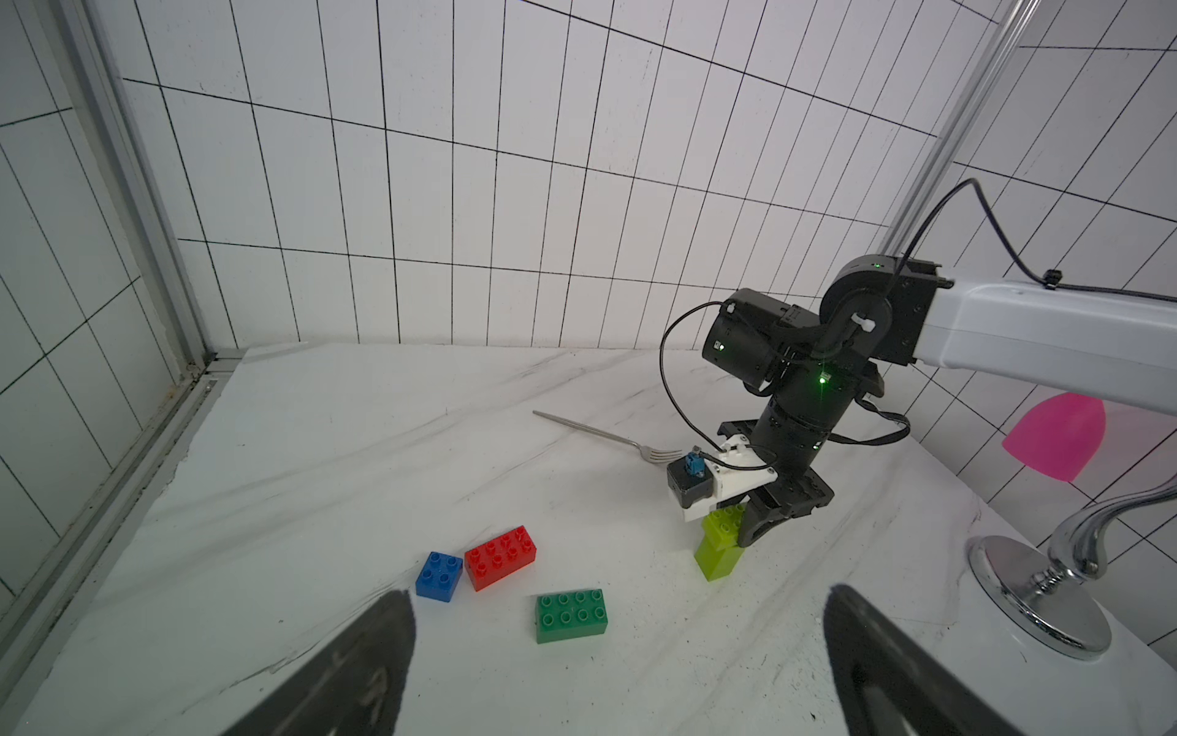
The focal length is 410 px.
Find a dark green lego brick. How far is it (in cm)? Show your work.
Position in the image: (570, 614)
Edges: (536, 620), (605, 609)
Size in the image = √((605 - 536)² + (620 - 609)²) = 70 px
Actual size ≈ 6.3 cm
Distance from the camera = focal length · actual size / size in the image = 410 · 6.3 / 70 = 36.9 cm
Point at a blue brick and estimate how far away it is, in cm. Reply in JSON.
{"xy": [439, 576], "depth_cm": 36.6}
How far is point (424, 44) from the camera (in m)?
0.49
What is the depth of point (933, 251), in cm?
82.9
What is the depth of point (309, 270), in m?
0.58
